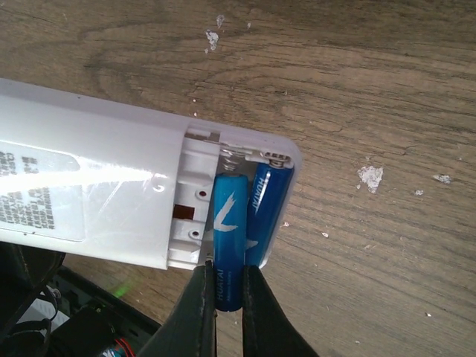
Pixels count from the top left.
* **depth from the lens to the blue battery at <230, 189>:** 0.085 m.
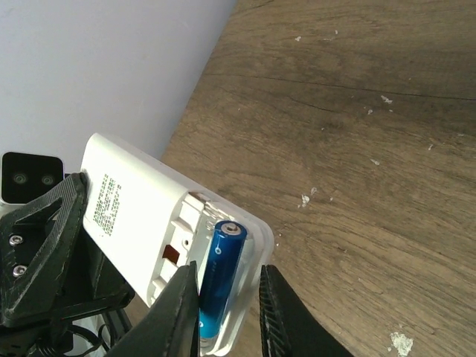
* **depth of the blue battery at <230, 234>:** 0.087 m.
